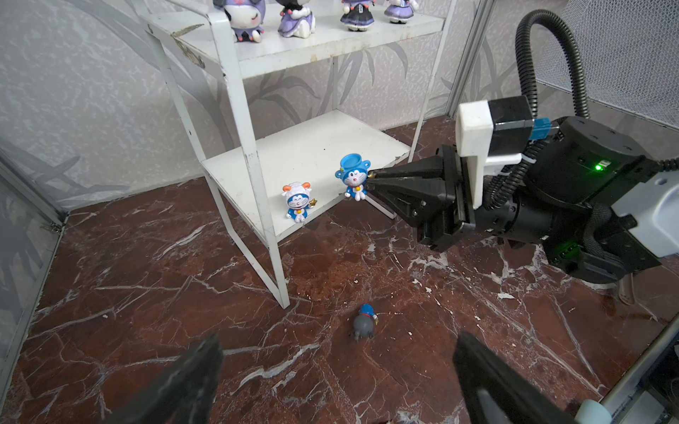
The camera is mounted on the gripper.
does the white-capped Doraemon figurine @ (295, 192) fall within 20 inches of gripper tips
Yes
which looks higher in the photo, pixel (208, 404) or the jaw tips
The jaw tips
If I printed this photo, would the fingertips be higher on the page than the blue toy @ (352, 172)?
No
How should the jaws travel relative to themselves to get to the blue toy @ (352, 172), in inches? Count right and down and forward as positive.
(0.7, -0.4, 6.8)
